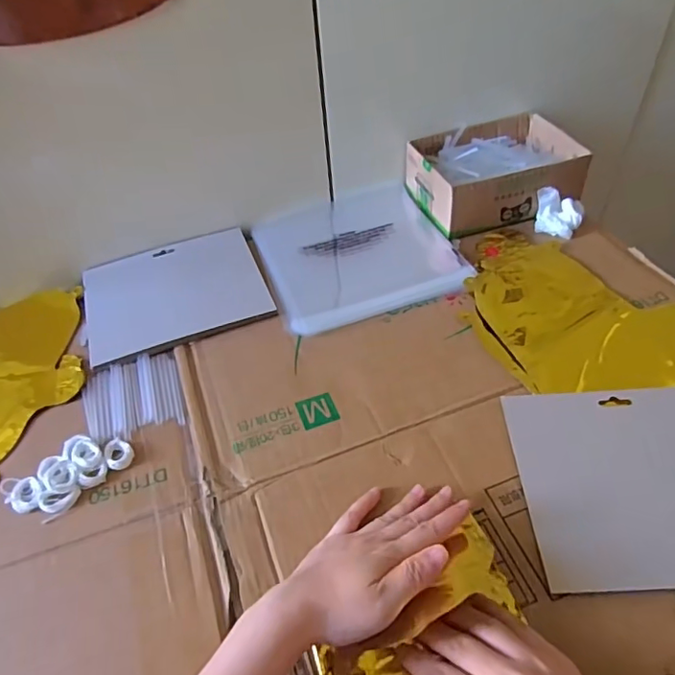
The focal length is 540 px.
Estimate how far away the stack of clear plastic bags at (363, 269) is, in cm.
63.3
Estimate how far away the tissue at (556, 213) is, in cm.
62.7
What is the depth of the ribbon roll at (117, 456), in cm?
46.4
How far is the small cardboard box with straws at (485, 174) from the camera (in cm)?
68.2
